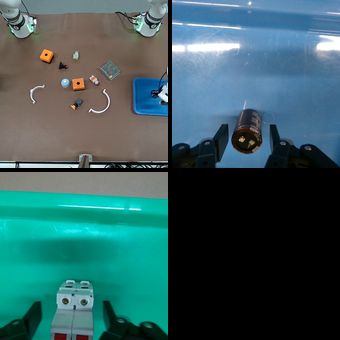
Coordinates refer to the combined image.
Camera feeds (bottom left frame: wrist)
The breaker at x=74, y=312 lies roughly 0.032 metres from the fingertips.
